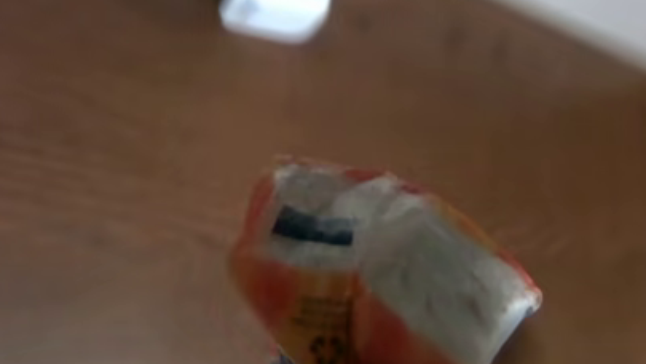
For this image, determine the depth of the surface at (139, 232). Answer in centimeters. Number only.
42.3
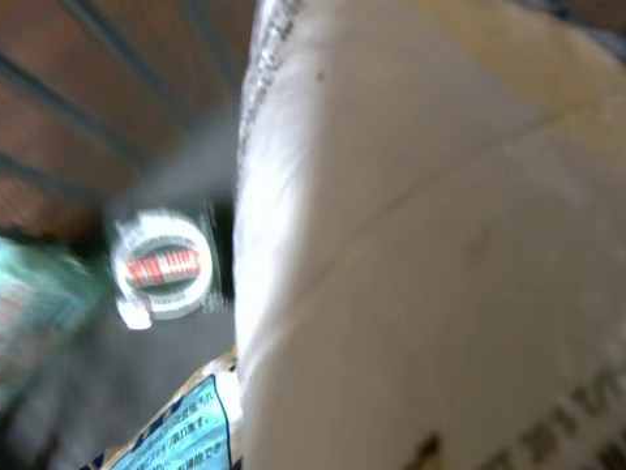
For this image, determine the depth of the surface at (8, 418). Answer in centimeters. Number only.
27.1
